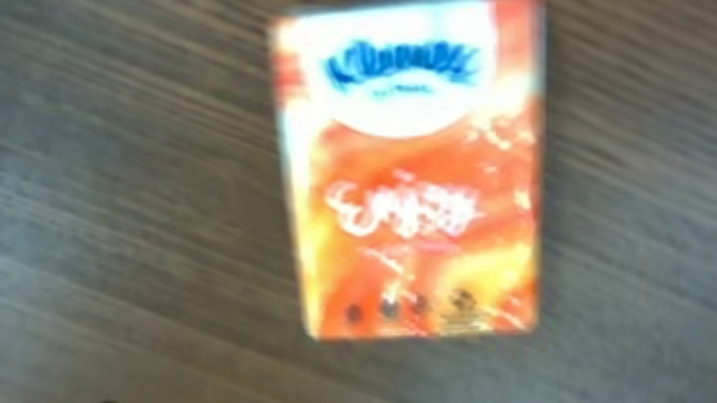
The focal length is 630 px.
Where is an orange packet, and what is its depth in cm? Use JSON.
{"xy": [407, 72], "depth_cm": 12.4}
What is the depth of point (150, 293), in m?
0.174
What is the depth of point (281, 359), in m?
0.179
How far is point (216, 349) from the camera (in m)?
0.179
